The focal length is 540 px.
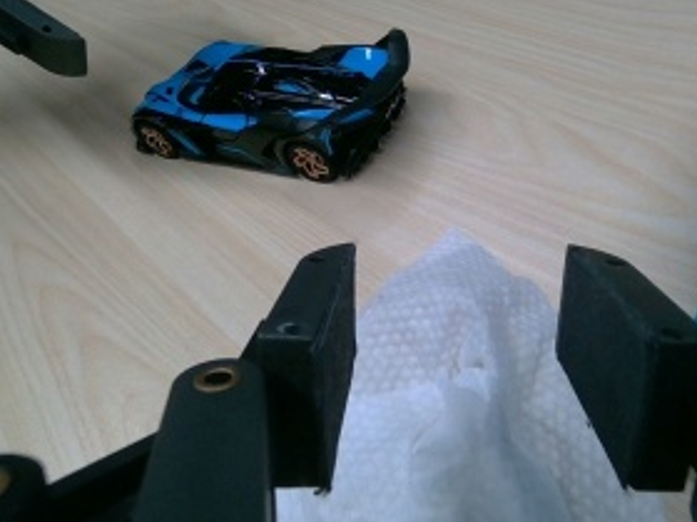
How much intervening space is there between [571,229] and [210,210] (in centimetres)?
14.9

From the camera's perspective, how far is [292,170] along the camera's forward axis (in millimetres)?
236

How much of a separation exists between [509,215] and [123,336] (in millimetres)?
148

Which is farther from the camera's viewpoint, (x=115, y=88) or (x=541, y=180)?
(x=115, y=88)

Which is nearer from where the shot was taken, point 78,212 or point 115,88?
point 78,212

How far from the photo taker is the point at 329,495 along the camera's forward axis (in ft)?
0.457

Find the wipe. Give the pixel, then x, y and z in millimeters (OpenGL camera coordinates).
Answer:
[464,433], at (31, -45, -141)

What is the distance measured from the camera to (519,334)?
0.516ft

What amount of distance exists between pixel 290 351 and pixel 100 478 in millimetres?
26

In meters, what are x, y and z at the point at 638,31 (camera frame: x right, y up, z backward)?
(0.138, 0.110, -0.241)

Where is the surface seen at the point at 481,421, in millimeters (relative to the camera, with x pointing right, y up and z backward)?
(35, -42, -141)

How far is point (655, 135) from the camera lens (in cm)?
19.6

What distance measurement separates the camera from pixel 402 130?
24.0 cm

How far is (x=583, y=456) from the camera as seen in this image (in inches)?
5.16

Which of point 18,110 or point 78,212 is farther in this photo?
point 18,110

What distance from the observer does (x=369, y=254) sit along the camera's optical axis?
0.199 m

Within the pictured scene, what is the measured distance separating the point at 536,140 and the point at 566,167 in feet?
0.067

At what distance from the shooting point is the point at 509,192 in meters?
0.199
